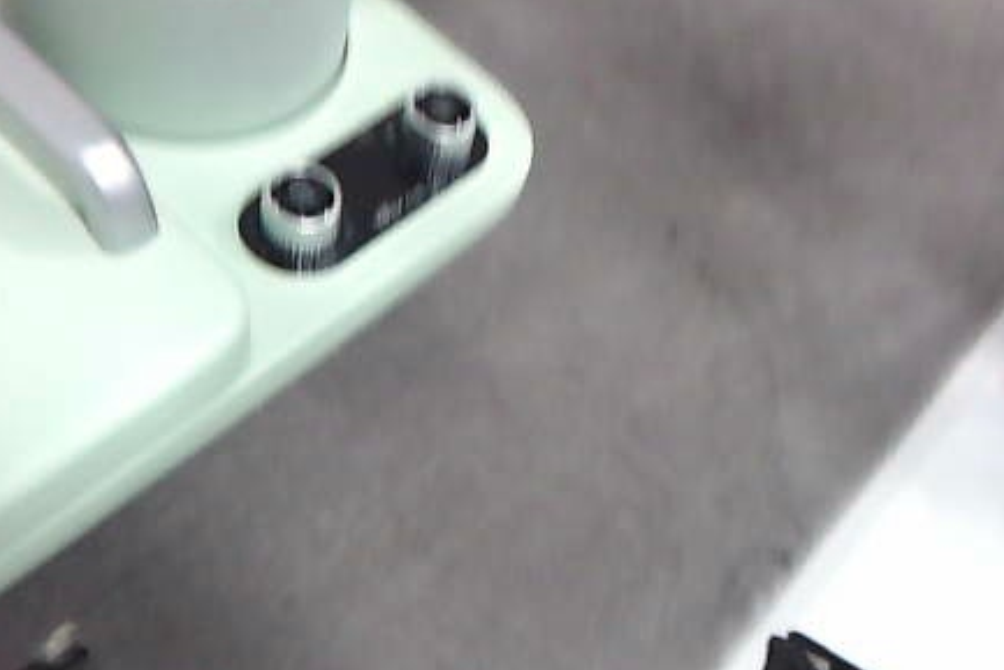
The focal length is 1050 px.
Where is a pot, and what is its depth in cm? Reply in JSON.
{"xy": [188, 40], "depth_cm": 40.2}
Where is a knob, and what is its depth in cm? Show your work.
Location: (302, 202)
Opposite edges: (301, 168), (301, 260)
Size in pixels = 260 - 168 = 92 px
True size ≈ 3.8 cm
Depth = focal length * true size / size in pixels = 1050 * 3.8 / 92 = 43.4 cm
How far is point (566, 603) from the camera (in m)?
0.444
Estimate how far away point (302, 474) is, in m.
0.453
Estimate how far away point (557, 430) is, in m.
0.486
